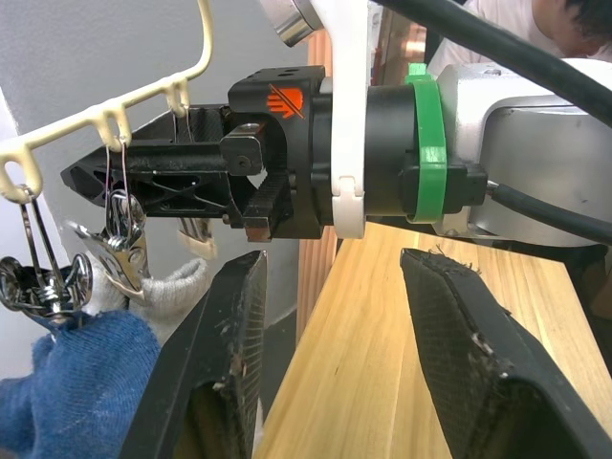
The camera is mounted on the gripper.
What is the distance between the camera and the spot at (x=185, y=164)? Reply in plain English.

The photo places the spot at (x=185, y=164) at a depth of 12.8 centimetres.

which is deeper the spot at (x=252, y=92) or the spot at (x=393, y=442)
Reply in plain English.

Of the spot at (x=252, y=92) and the spot at (x=393, y=442), the one with the larger depth is the spot at (x=393, y=442).

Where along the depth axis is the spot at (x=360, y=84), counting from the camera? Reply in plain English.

Seen from the camera, the spot at (x=360, y=84) lies at a depth of 10.7 centimetres.

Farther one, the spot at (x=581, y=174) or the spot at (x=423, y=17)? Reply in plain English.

Given the spot at (x=581, y=174) and the spot at (x=423, y=17), the farther one from the lens is the spot at (x=581, y=174).

